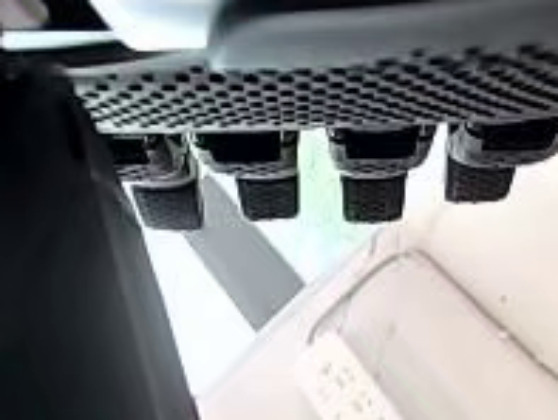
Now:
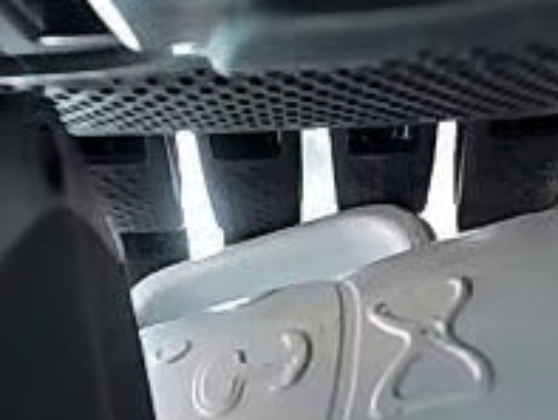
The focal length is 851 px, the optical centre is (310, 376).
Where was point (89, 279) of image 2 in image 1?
on the gripper
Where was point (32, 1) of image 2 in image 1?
on the gripper
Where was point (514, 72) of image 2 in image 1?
on the gripper
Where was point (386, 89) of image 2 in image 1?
on the gripper
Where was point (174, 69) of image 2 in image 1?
on the gripper
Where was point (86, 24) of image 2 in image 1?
on the gripper
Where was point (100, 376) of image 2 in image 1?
on the gripper
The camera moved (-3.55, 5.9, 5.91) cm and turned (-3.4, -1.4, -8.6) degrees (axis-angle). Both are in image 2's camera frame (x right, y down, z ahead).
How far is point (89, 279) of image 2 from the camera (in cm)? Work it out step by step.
Match in image 1: it moves with the camera, so can't triangulate
Depth by eye ≈ 6.2 cm
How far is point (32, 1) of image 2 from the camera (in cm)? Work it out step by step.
Match in image 1: it moves with the camera, so can't triangulate
Depth by eye ≈ 6.8 cm
